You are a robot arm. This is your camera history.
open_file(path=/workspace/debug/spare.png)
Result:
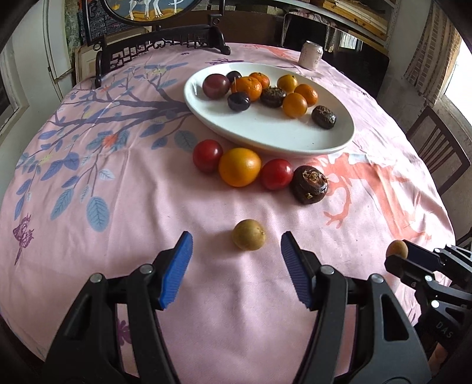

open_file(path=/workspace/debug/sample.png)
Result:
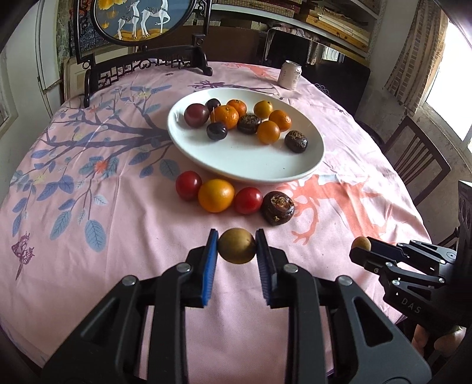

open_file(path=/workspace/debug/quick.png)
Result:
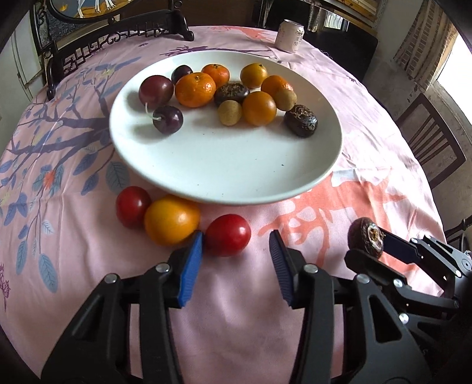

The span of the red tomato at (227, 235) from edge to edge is 3.1 centimeters.
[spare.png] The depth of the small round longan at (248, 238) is 12.8 centimeters.
